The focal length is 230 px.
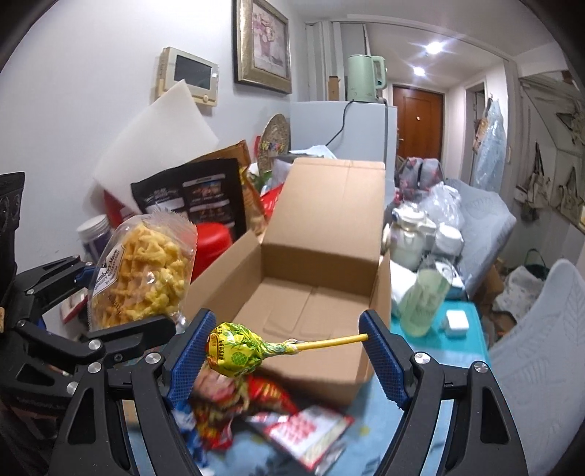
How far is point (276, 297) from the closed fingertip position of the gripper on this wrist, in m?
0.311

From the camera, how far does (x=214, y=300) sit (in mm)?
327

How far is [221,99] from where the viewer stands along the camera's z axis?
61.8 cm

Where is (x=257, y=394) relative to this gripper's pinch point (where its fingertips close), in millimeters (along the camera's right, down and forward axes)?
(-34, 123, 81)

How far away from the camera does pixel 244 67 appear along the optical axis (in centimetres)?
60.7

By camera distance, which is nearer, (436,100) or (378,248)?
(378,248)

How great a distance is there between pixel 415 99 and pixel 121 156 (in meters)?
4.059

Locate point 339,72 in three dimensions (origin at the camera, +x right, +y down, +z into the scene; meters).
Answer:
(0.362, -1.243, 1.188)

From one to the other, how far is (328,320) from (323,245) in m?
0.137

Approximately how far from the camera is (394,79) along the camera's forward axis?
8.283 ft

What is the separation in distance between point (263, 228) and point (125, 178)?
343 mm

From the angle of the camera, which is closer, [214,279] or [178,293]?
[178,293]

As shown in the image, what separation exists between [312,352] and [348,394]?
11.4 centimetres

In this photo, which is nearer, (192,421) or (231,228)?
(192,421)

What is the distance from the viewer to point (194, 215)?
42.7 cm

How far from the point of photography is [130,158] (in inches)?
14.49

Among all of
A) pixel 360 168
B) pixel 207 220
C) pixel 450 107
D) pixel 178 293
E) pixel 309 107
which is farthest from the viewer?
pixel 450 107

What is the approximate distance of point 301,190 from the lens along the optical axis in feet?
1.597

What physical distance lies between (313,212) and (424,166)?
45.9cm

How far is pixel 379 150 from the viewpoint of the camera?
89.2 cm

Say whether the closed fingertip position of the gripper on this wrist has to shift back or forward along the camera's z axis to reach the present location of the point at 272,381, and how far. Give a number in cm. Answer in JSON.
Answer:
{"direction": "forward", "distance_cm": 9.8}

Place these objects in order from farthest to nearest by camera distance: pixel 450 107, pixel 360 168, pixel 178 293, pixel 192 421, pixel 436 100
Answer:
1. pixel 436 100
2. pixel 450 107
3. pixel 360 168
4. pixel 192 421
5. pixel 178 293

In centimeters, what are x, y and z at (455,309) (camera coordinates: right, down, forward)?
(35.4, 12.7, 36.5)

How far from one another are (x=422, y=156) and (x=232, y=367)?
412.3 cm

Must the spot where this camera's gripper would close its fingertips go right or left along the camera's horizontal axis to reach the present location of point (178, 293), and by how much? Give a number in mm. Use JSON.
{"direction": "left", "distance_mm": 62}

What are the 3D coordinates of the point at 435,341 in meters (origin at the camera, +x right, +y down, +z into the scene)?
(0.266, 0.165, 0.315)

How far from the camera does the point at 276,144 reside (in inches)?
28.04
